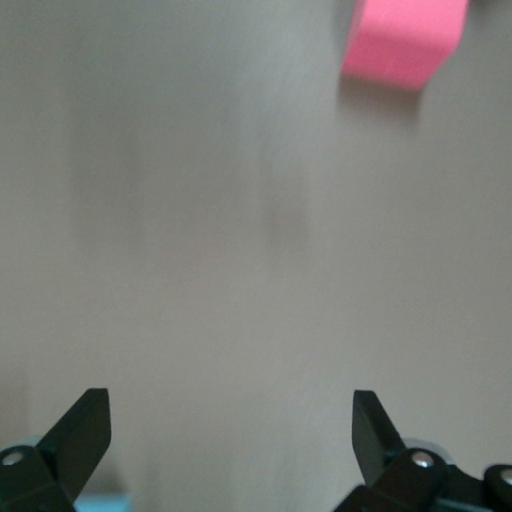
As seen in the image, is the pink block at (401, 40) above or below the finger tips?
above
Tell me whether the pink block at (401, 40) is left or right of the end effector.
right
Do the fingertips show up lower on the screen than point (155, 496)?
no
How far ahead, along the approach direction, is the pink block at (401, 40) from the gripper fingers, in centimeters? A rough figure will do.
10 centimeters
